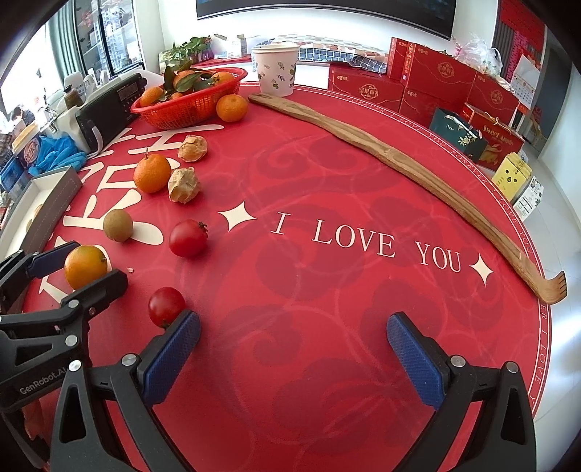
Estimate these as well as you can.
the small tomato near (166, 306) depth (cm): 10.1
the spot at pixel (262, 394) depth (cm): 9.3
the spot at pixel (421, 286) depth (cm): 12.4
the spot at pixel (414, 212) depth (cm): 15.7
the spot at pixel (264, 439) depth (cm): 7.9
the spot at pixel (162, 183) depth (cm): 16.1
